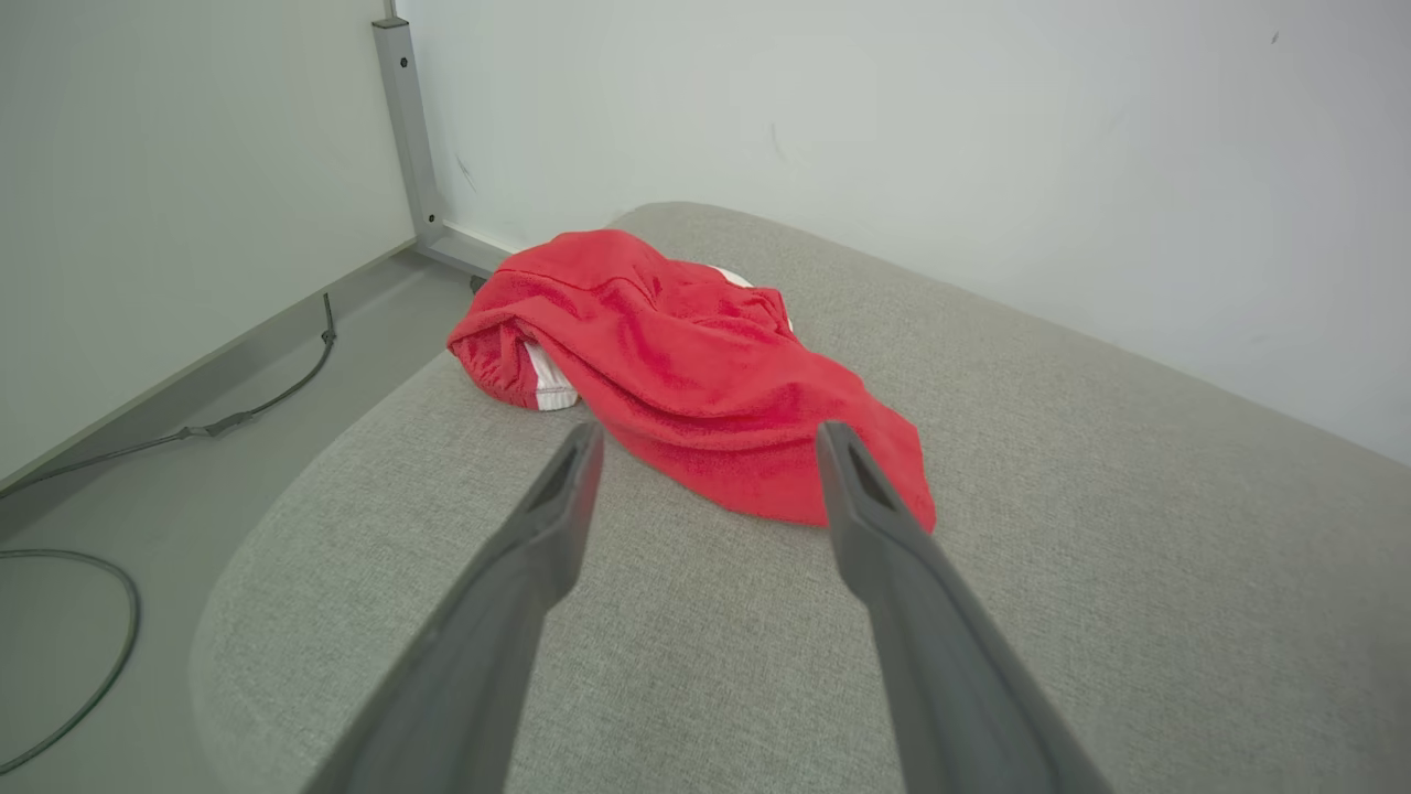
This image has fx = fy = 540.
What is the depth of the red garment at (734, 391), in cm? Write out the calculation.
Actual size: about 25.9 cm
Opposite edges: (492, 275), (926, 483)
Size in the image = sqrt((926 - 492)^2 + (483 - 275)^2) = 481 px
Depth = focal length * actual size / size in the image = 540 * 25.9 / 481 = 29.1 cm
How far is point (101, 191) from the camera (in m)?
0.462
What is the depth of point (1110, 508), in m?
0.289
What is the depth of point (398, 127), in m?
0.734
